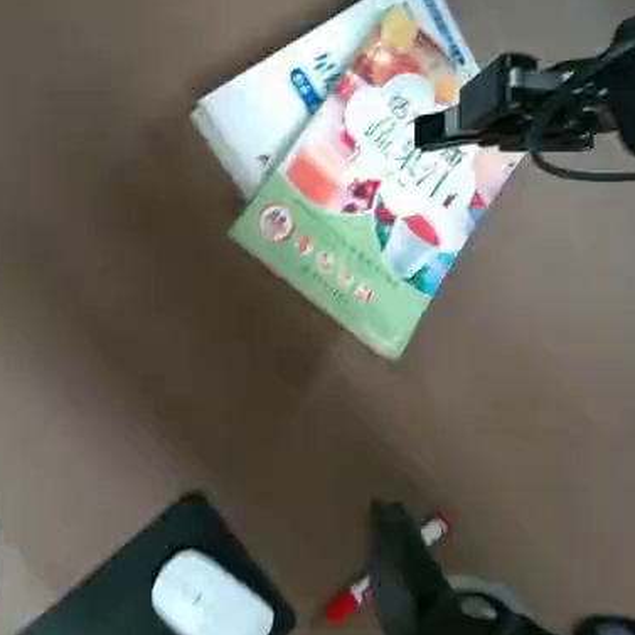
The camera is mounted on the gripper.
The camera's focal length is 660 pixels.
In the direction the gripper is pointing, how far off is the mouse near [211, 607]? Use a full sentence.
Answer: The approach depth from the fingertips to the mouse near [211, 607] is about 339 mm.
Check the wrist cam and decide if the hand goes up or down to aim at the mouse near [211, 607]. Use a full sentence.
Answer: From the wrist cam's viewpoint, getting the tool on the mouse near [211, 607] means going down.
